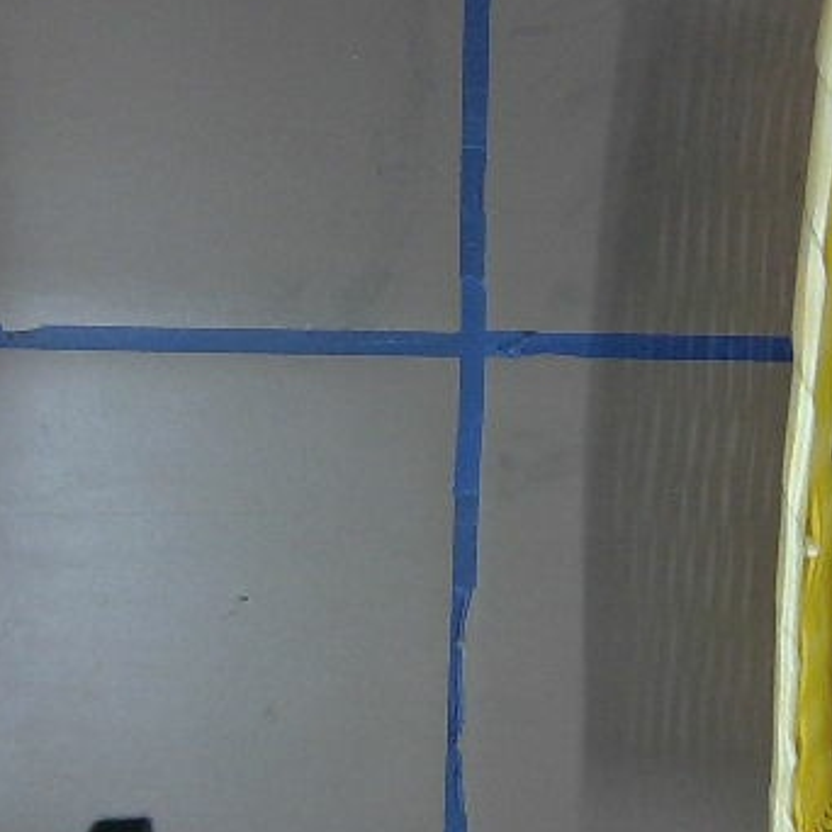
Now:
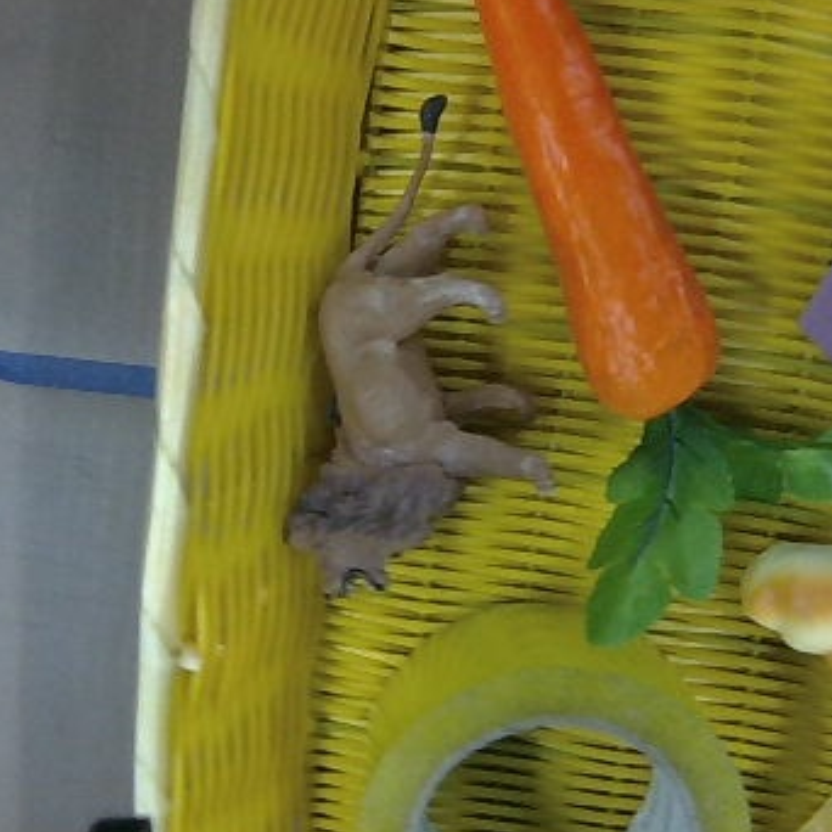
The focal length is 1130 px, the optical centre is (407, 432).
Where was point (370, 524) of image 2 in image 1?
out of view
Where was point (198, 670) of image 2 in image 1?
[813, 557]
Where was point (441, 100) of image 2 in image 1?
out of view
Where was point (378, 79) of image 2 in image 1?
out of view
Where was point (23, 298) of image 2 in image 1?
[588, 290]
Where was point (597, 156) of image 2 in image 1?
out of view
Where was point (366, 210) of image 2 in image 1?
out of view
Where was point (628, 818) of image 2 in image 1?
out of view
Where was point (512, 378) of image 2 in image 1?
out of view
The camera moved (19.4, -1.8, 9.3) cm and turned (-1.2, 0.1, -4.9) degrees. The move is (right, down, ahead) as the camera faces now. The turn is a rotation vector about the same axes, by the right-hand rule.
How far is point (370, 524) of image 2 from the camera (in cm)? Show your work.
Match in image 1: out of view, so can't triangulate
Depth ≈ 31.4 cm
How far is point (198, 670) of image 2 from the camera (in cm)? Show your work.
Match in image 1: (813, 557)
Lens distortion: small
Corrected for the turn = (813, 557) rotated by (1.2, -0.1, 4.9) degrees = (799, 567)
Parallax in x = 799 - 198 = 601 px
Pixels from centre = 799 - 407 = 392 px
Depth = (focal length * move right - pixels from centre * move ahead) / parallax = (1130 * 19.4 - 392 * 9.3) / 601 = (21922 - 3645.6) / 601 = 18276.4 / 601 = 30.4 cm
